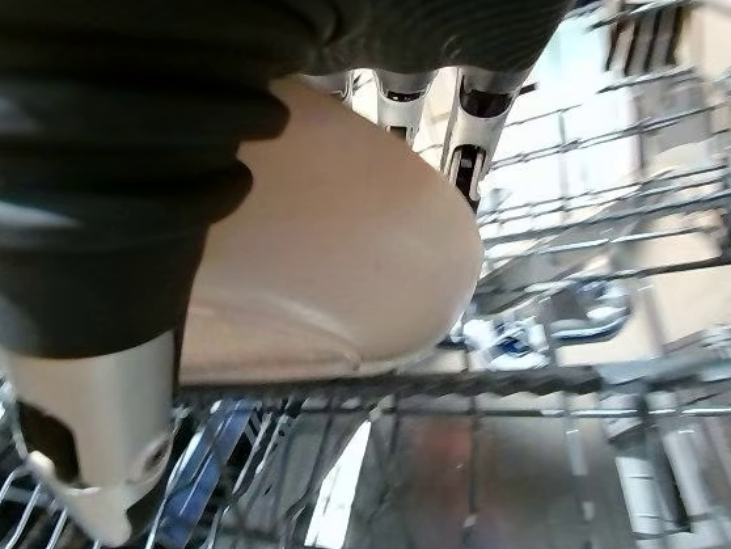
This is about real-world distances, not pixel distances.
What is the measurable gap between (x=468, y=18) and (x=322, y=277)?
2.27 inches

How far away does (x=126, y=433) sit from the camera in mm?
73

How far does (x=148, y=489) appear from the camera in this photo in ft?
0.280

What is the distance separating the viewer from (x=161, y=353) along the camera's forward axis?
7.1cm

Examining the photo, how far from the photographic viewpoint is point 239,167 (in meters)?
0.066

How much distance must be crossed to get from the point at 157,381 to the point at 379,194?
0.059m

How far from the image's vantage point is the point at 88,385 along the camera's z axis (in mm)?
64

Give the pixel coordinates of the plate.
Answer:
(336,239)

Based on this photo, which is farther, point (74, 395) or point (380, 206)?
point (380, 206)

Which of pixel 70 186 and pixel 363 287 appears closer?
pixel 70 186

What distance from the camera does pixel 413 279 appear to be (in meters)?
0.110

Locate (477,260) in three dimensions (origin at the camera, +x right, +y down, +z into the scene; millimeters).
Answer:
(32, -4, 122)

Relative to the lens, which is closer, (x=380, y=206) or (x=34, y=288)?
(x=34, y=288)

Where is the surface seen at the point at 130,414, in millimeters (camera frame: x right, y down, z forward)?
(-42, 25, 71)

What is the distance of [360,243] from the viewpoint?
3.83 inches

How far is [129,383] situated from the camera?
0.223 ft

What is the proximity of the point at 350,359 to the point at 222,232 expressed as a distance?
4.9 centimetres

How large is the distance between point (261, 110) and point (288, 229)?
0.031 m
